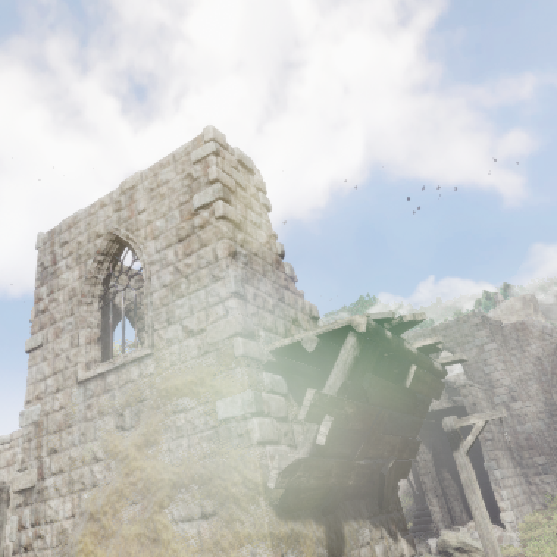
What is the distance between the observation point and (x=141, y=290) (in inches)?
579

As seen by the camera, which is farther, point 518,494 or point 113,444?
point 518,494

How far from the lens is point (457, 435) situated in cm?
1241

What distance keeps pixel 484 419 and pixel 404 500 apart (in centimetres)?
4703

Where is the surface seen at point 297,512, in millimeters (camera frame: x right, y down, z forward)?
(267, 3617, 7470)

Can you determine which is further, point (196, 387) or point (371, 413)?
point (371, 413)

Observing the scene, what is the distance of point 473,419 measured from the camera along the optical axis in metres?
12.3

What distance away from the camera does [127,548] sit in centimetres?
777

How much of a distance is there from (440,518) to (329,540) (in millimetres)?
17936

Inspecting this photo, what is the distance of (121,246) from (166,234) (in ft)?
5.68

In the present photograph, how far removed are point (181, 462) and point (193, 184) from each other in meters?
5.39

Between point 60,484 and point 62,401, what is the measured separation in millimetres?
1601

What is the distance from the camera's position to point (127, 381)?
29.5 ft

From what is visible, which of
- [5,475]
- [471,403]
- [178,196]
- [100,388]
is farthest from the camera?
[471,403]

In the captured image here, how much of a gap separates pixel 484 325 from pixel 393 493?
20301mm

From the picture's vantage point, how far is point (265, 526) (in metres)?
6.71

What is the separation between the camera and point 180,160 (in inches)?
403

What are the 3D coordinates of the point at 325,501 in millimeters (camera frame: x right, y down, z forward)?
(765, 3777, 8181)

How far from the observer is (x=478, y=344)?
28759 millimetres

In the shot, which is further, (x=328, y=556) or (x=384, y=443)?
(x=384, y=443)

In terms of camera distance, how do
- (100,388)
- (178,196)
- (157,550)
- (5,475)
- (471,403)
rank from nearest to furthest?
(157,550), (100,388), (178,196), (5,475), (471,403)

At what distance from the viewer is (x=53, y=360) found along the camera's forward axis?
10366 mm

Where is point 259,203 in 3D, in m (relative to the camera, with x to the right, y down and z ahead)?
(-0.48, -1.75, 10.86)
